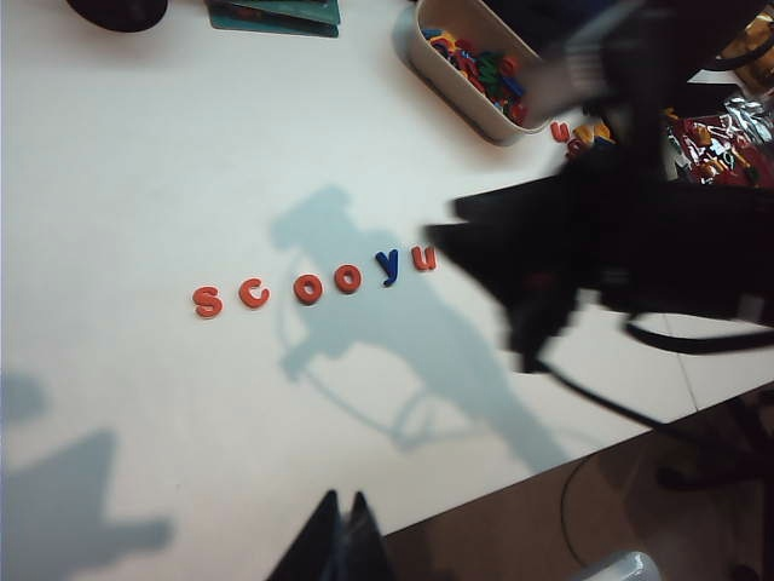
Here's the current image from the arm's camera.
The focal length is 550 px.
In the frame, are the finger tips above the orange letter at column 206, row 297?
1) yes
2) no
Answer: 2)
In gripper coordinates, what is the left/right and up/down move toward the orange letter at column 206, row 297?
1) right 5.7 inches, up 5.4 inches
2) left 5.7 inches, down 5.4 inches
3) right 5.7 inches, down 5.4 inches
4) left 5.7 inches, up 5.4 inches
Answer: 2)
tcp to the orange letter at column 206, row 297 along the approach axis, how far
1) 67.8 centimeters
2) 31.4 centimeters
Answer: 2)
